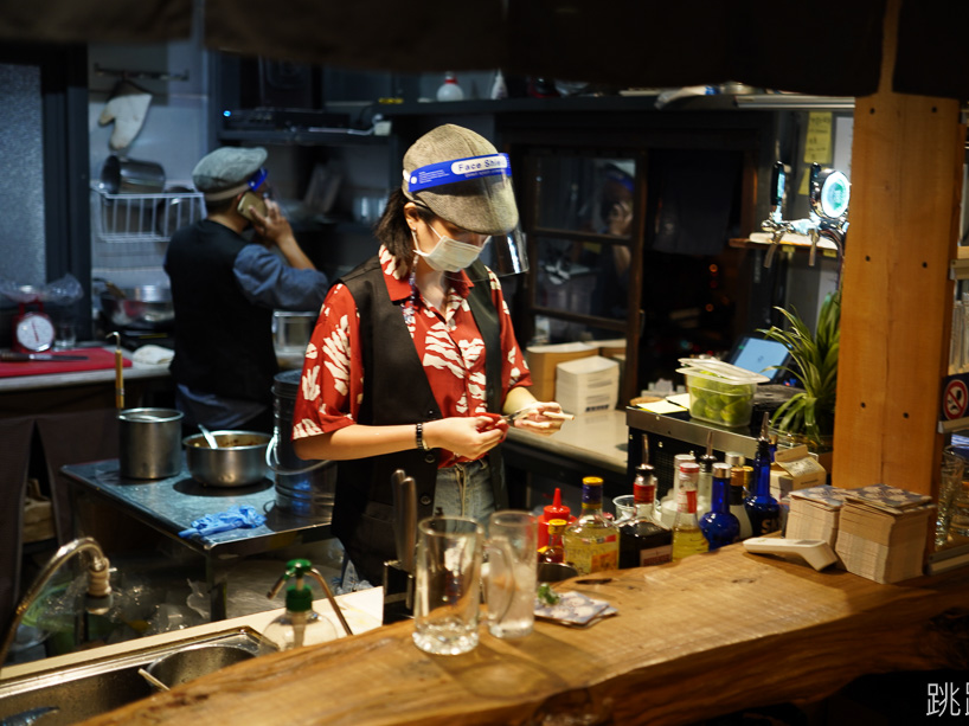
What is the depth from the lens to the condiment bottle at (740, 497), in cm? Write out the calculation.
Edges: (738, 464), (741, 540)
Real size across the line of sight: about 17.0 cm
Apparent size = sqrt((741 - 738)^2 + (540 - 464)^2) = 76 px
Focal length: about 1100 px
Depth = focal length * real size / apparent size = 1100 * 17.0 / 76 = 246.1 cm
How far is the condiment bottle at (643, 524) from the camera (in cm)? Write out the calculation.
Edges: (645, 445), (645, 566)
Real size across the line of sight: about 25.0 cm
Apparent size = 566 - 445 = 121 px
Depth = focal length * real size / apparent size = 1100 * 25.0 / 121 = 227.3 cm
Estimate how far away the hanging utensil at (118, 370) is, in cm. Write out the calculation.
Edges: (113, 331), (123, 409)
Real size across the line of sight: about 28.6 cm
Apparent size = sqrt((123 - 113)^2 + (409 - 331)^2) = 79 px
Depth = focal length * real size / apparent size = 1100 * 28.6 / 79 = 398.2 cm
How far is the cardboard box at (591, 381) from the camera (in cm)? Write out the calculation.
Edges: (555, 385), (619, 385)
Real size across the line of sight: about 26.5 cm
Apparent size = 619 - 555 = 64 px
Depth = focal length * real size / apparent size = 1100 * 26.5 / 64 = 455.5 cm
